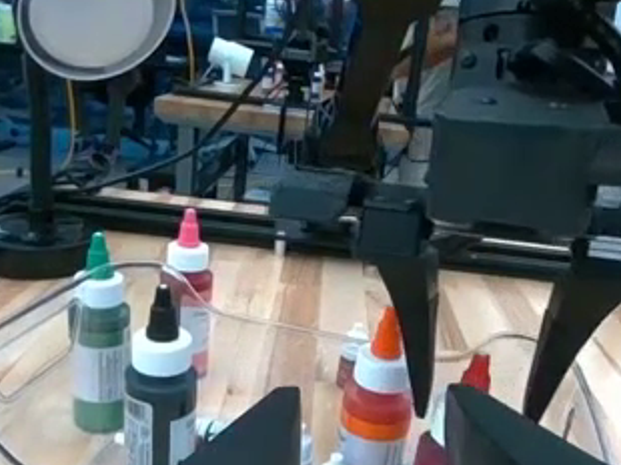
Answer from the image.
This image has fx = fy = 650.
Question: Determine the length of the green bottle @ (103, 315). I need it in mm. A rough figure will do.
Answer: 120mm

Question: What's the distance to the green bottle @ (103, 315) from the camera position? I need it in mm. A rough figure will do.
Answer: 365mm

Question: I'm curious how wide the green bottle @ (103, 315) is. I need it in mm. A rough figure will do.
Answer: 32mm

